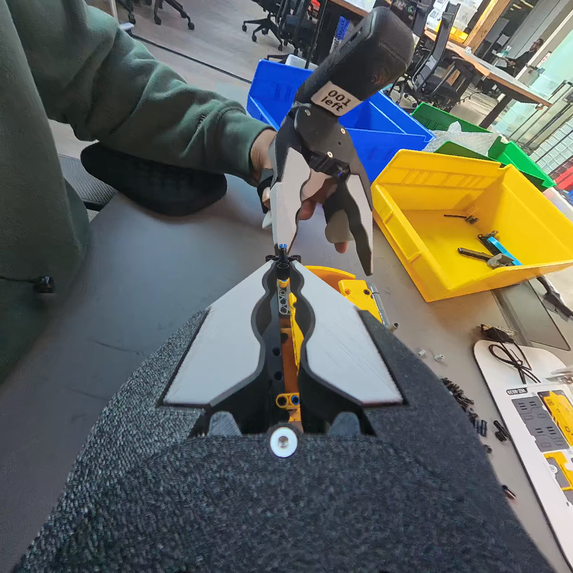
For pixel (495, 395) versus pixel (128, 410), the deeper object is pixel (495, 395).
Of pixel (424, 332) and pixel (511, 238), the one sitting further away is pixel (511, 238).
From the viewpoint of this photo, pixel (95, 123) is 27.6 centimetres away.
Comparing pixel (315, 175) with pixel (182, 145), the nearer to the camera is pixel (315, 175).
The distance of pixel (315, 175) from pixel (128, 410) is about 24.5 centimetres.
